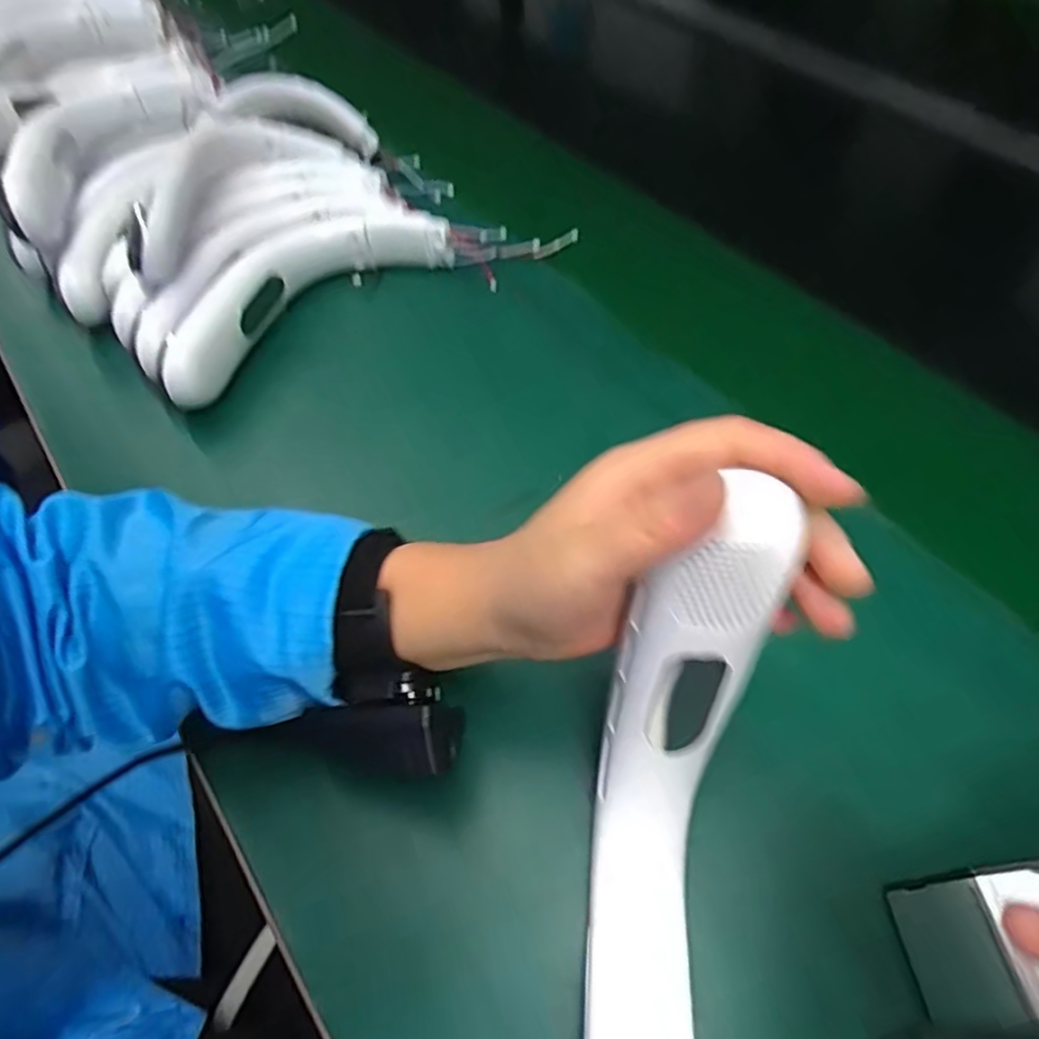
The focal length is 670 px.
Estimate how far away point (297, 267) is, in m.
0.48
